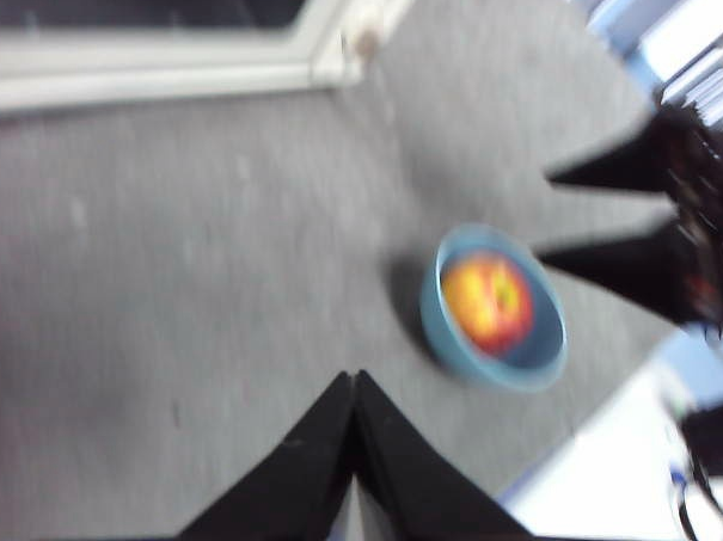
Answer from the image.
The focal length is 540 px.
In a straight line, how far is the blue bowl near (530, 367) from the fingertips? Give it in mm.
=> 317
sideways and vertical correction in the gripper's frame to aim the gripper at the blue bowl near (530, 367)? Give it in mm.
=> right 130 / down 150
